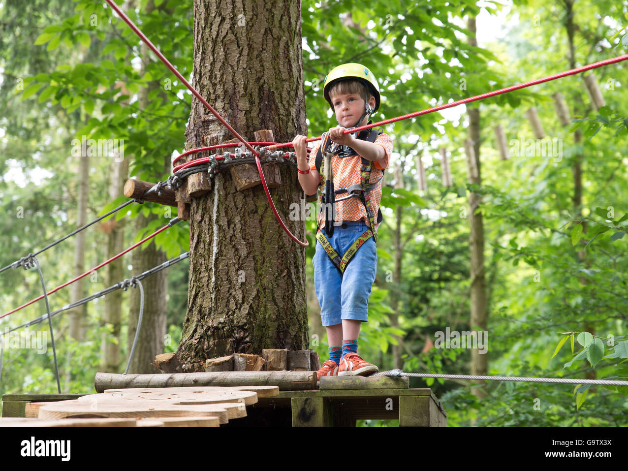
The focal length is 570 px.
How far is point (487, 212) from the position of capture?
7.75m

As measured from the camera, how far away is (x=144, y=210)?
568 cm

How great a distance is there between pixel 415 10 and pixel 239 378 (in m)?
3.90

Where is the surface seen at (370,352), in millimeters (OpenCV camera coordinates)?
(1377, 2836, 13870)

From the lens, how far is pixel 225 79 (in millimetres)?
3416

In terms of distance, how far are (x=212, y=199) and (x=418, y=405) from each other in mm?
1638

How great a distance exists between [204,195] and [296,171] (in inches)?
21.9

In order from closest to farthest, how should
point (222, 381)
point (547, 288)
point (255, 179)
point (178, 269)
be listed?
1. point (222, 381)
2. point (255, 179)
3. point (547, 288)
4. point (178, 269)

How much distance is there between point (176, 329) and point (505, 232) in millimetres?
7831

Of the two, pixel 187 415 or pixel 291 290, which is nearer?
pixel 187 415

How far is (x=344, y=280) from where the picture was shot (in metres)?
2.99

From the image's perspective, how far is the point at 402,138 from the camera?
1240 cm

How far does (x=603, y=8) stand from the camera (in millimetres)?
9273

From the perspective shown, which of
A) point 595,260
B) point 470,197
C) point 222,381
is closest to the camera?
point 222,381

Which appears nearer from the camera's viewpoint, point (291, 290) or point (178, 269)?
point (291, 290)

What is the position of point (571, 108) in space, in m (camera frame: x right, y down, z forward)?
(5.43, -2.68, 12.07)

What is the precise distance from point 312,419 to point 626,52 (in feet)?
22.3

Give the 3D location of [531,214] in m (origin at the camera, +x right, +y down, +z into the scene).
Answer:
(2.95, -0.29, 7.78)

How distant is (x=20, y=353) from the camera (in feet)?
39.9

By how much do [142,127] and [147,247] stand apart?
2.01 meters

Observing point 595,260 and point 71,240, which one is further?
point 71,240

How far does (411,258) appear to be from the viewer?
15.9m

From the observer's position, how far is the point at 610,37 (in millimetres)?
3808
